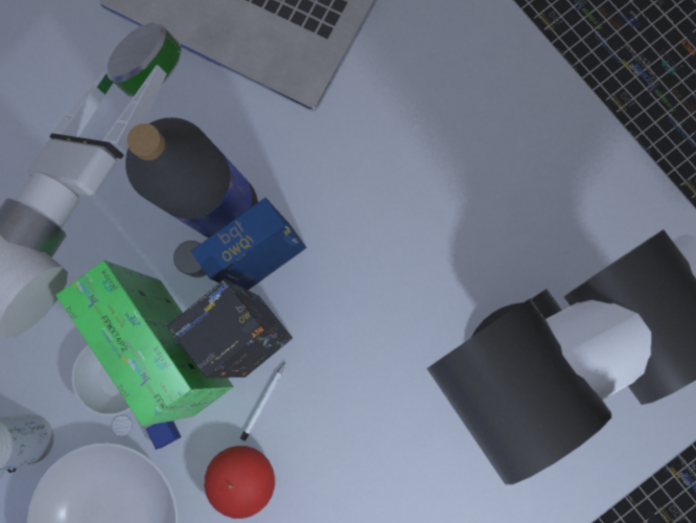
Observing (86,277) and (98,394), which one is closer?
(86,277)

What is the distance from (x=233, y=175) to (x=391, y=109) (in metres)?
0.244

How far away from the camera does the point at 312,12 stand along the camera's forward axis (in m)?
1.095

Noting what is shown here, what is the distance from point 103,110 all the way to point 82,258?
0.192 metres

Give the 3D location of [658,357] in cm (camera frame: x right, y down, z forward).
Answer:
(25.8, 7.9, 72.9)

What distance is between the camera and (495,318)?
100.5cm

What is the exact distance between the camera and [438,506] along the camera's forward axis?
1018 mm

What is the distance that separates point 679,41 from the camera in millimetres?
1804

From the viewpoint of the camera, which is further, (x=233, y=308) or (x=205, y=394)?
(x=205, y=394)

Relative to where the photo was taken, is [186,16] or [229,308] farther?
[186,16]

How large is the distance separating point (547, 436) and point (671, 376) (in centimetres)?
13.0

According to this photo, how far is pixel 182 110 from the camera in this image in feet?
3.635

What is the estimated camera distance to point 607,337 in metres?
0.721

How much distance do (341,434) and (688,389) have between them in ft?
1.327

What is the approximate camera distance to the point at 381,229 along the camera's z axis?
106.5 cm

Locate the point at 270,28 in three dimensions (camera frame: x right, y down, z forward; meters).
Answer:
(-0.098, -0.293, 1.099)

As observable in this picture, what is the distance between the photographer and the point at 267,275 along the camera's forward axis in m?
1.063
